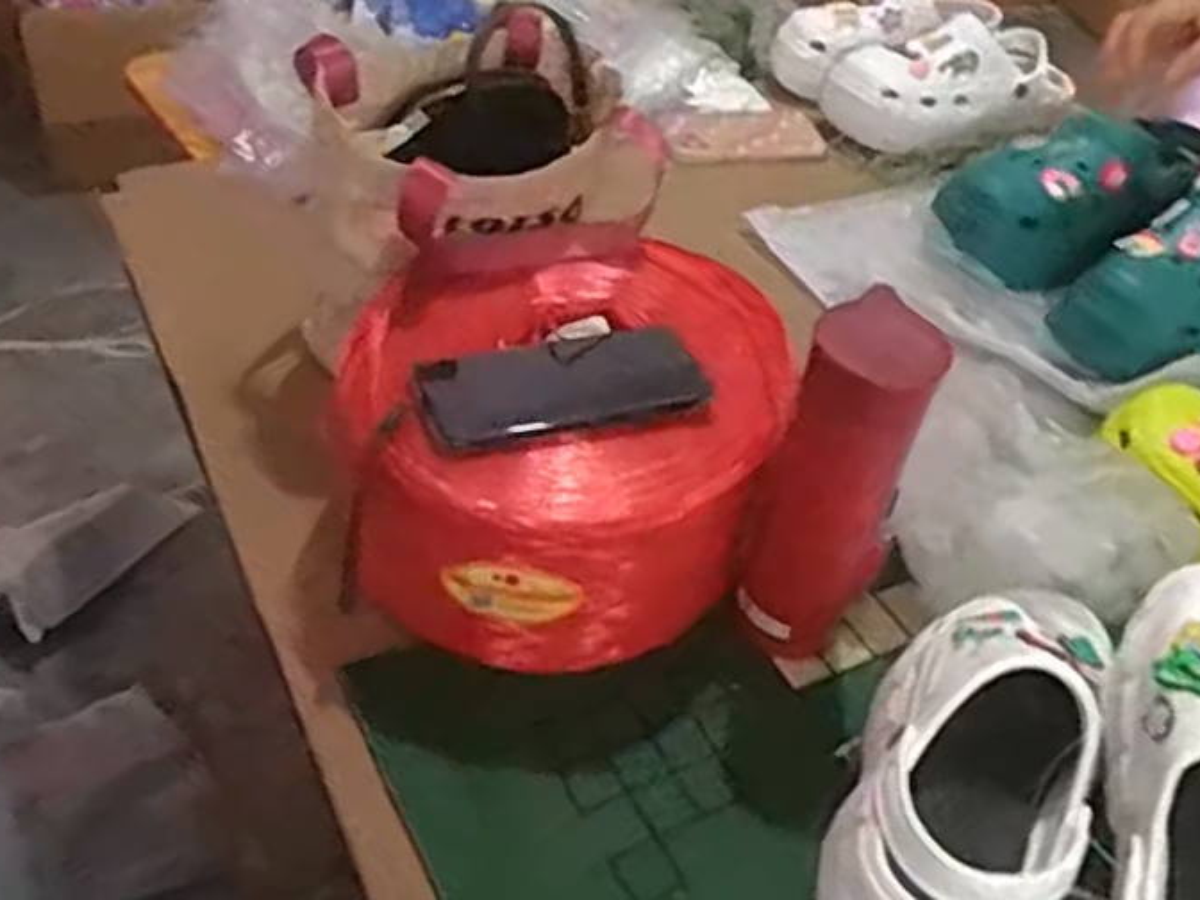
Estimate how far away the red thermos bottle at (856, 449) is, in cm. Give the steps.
Edges: (895, 292), (771, 656)
Real span: about 21.4 cm
Span in the image = sqrt((895 - 771)^2 + (656 - 292)^2) = 385 px
Focal length: about 1160 px
Distance from the camera = focal length * real span / span in the image = 1160 * 21.4 / 385 = 64.5 cm
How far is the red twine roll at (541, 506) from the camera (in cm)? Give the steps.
Edges: (333, 403), (794, 403)
Real span: about 28.4 cm
Span in the image = 794 - 333 = 461 px
Distance from the camera = focal length * real span / span in the image = 1160 * 28.4 / 461 = 71.5 cm
